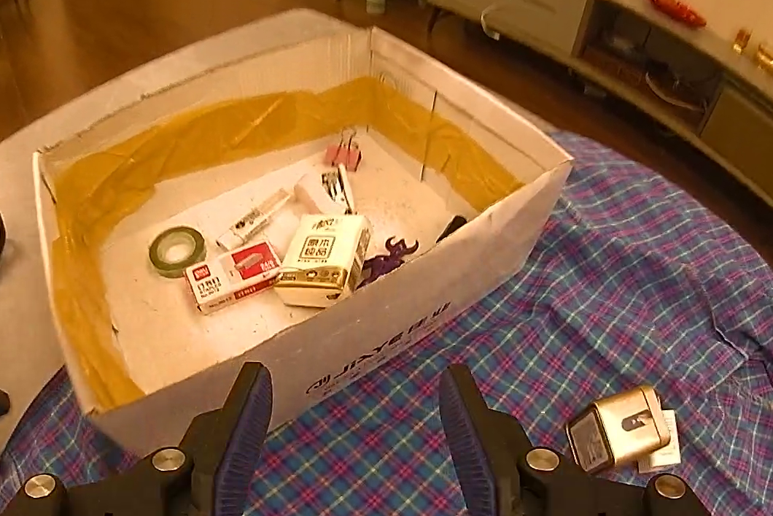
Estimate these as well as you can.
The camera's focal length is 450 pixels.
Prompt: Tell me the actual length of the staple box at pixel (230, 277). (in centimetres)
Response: It's 7.0 cm long.

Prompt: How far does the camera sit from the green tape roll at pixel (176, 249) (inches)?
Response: Maybe 14.1 in.

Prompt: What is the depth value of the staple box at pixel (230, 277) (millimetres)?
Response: Estimated at 324 mm.

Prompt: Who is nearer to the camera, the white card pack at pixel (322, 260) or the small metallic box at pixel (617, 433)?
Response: It's the small metallic box.

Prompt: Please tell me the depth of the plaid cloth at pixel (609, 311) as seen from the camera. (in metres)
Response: Maybe 0.321 m.

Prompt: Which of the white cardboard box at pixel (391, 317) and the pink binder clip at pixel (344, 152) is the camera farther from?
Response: The pink binder clip sits farther back.

